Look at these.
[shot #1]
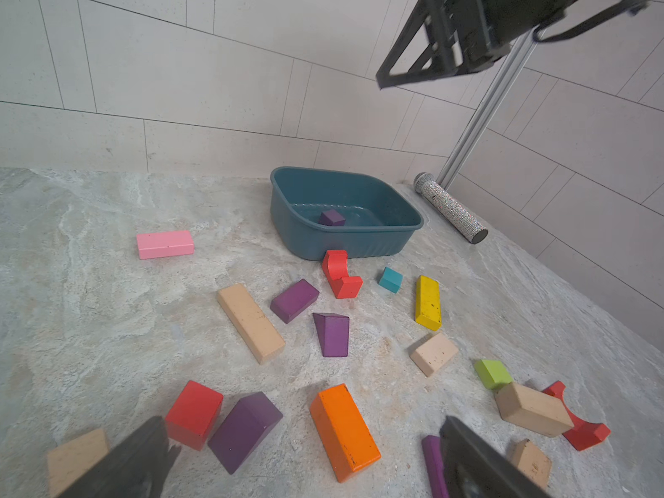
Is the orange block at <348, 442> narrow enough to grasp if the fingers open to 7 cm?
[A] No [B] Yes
B
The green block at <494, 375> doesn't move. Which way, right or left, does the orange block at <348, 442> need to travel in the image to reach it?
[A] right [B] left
A
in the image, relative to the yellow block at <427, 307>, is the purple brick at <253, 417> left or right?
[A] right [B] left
B
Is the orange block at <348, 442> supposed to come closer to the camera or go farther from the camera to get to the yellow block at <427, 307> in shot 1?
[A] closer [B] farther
B
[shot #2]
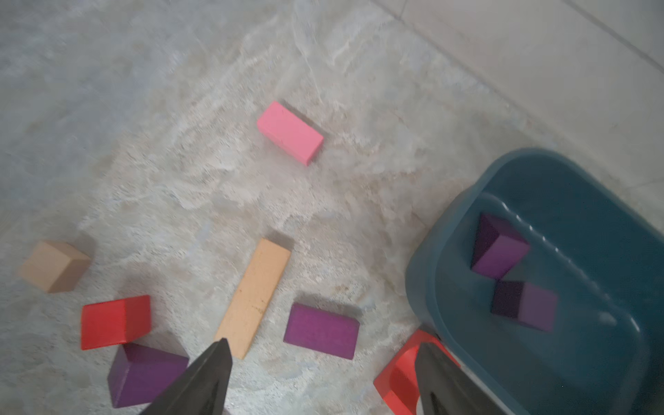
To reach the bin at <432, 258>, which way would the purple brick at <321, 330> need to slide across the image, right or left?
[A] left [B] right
B
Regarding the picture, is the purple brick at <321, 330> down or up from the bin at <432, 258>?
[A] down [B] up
A
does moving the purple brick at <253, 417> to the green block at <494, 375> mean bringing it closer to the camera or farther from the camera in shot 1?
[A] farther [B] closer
A
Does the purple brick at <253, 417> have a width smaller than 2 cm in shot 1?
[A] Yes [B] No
B
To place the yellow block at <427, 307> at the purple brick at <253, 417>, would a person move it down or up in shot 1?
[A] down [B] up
A
